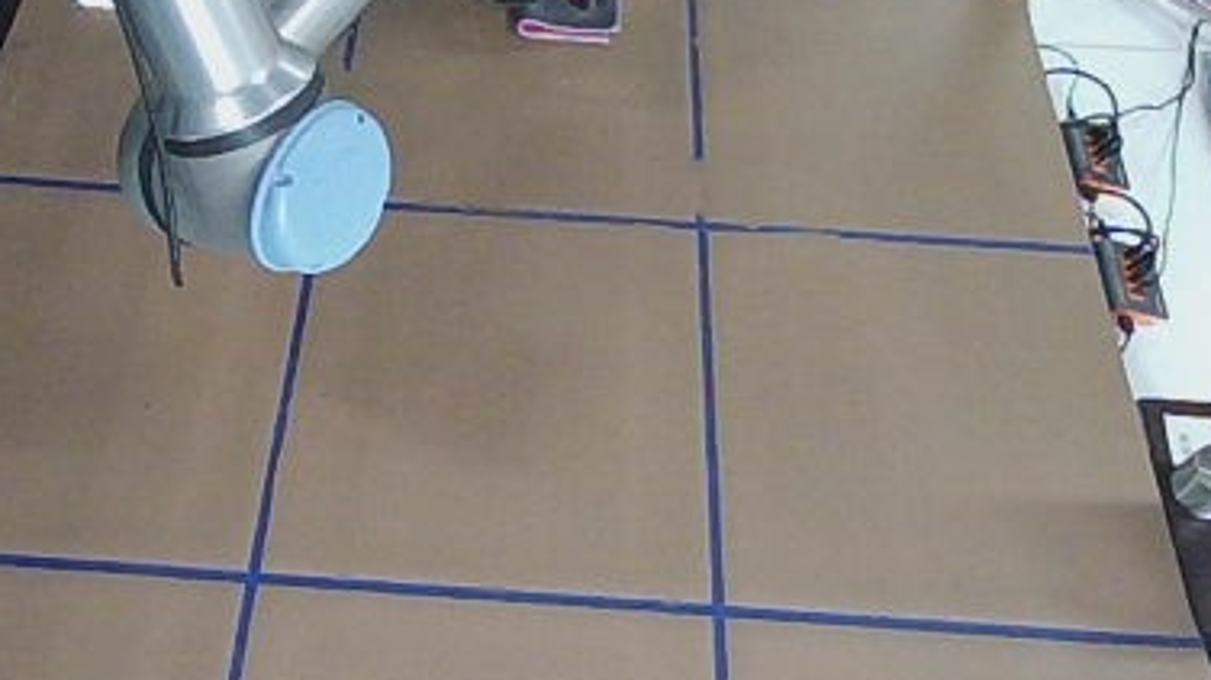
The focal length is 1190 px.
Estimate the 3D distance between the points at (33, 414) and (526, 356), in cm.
46.7
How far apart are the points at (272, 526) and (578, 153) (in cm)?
51.4
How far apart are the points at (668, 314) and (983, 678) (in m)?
0.417
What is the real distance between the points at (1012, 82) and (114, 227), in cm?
100.5
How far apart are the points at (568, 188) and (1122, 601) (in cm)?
62.9
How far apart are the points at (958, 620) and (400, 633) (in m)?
0.469
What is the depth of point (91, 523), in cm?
105.0
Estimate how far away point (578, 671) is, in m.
0.979
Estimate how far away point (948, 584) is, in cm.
102.0
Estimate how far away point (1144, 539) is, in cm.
103.8
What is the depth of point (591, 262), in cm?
120.8
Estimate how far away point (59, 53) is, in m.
1.372
